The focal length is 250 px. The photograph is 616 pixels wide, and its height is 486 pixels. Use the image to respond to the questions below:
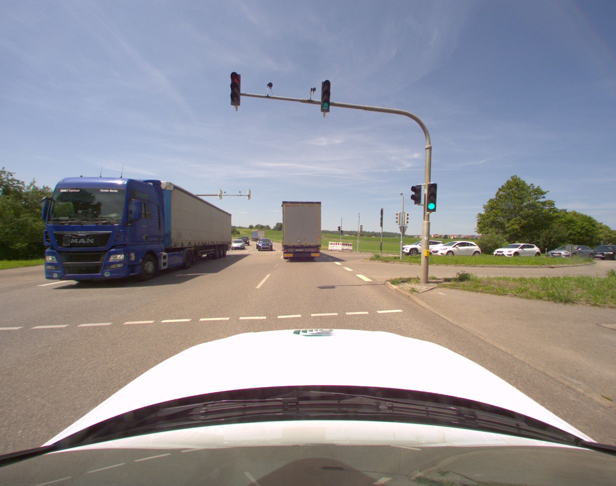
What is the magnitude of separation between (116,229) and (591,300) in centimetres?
1320

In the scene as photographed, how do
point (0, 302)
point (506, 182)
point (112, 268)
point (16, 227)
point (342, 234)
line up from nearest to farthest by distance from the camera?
point (0, 302)
point (112, 268)
point (16, 227)
point (342, 234)
point (506, 182)

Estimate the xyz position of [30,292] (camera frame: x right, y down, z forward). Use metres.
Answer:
(-8.43, 1.47, 7.59)

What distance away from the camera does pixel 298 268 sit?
13.1 metres

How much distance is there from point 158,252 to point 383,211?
13.5 meters

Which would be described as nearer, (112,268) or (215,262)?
(112,268)

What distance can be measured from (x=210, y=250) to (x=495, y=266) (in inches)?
710

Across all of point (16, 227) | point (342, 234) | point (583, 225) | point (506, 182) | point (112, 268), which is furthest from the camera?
point (583, 225)

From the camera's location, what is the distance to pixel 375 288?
24.4 feet

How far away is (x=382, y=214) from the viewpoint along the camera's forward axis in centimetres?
1702

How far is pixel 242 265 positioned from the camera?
14.5 m

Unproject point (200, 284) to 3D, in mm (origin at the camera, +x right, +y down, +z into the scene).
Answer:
(-3805, 1429, 8756)

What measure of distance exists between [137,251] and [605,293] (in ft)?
42.9

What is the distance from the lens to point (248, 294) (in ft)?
22.7

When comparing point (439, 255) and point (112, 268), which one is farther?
point (439, 255)

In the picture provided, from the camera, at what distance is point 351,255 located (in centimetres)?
2403

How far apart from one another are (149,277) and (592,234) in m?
93.4

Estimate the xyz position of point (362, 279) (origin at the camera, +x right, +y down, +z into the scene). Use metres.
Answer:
(2.02, 1.34, 9.19)

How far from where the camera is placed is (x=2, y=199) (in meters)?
17.5

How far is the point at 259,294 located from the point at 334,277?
12.2 feet

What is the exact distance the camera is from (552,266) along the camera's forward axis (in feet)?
48.1

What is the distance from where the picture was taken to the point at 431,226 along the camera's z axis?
24.5 feet

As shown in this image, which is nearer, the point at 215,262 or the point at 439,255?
the point at 215,262
